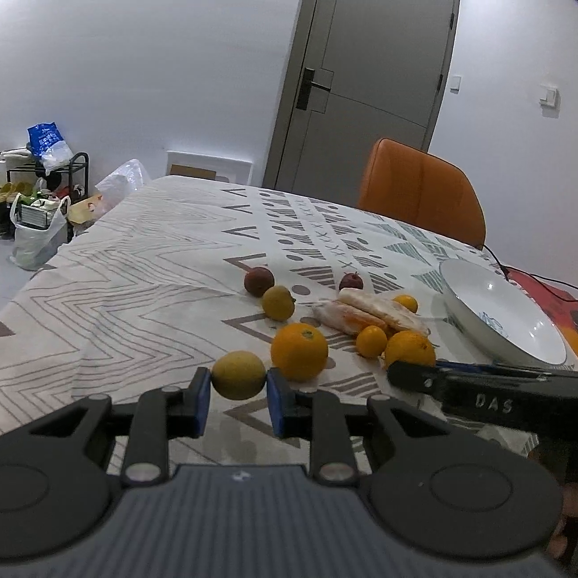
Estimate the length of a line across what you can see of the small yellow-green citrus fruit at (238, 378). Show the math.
Physical size: about 2.3 cm
Edge pixels: (238, 351), (238, 400)
Size in pixels = 400 - 351 = 49 px
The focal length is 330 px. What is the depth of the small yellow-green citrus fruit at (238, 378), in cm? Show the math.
Depth = focal length * physical size / size in pixels = 330 * 2.3 / 49 = 15.5 cm
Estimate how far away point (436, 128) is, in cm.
149.1
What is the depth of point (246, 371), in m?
0.145
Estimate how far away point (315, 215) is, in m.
0.511
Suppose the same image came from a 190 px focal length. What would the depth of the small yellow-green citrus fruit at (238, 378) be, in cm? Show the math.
Depth = focal length * physical size / size in pixels = 190 * 2.3 / 49 = 8.9 cm
